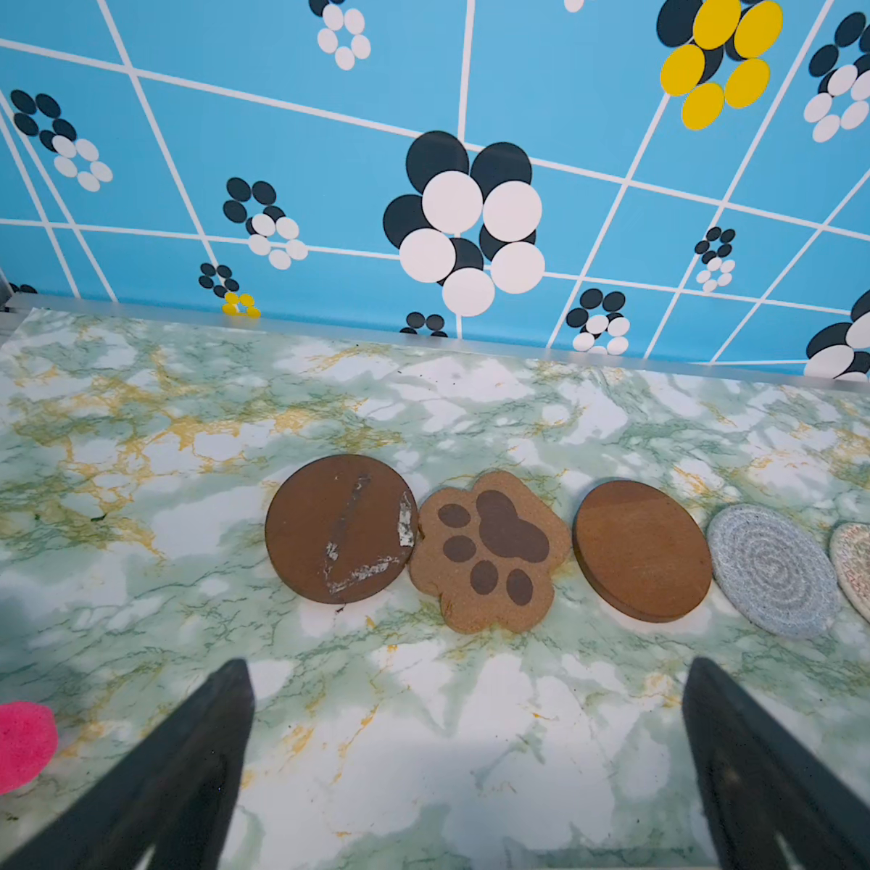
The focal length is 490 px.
the scuffed brown disc located at (341, 518) less than 200 millimetres from the end effector fingertips
no

